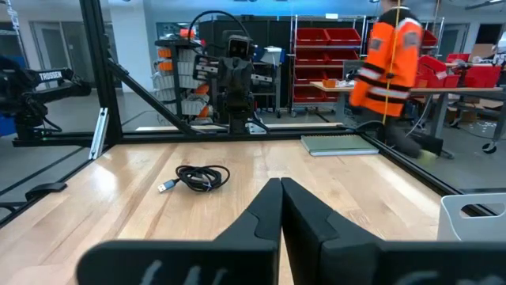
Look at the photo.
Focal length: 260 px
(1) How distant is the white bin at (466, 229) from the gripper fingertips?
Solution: Approximately 32.6 cm
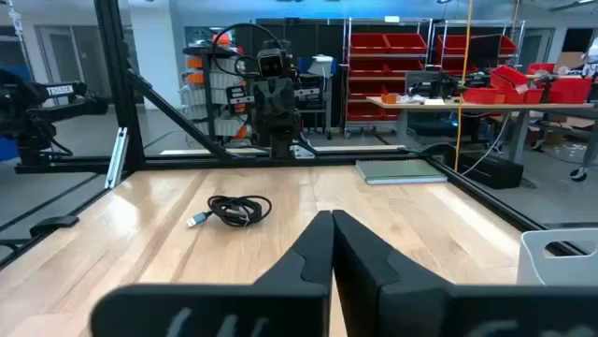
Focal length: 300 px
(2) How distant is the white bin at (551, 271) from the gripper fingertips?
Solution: Approximately 32.7 cm
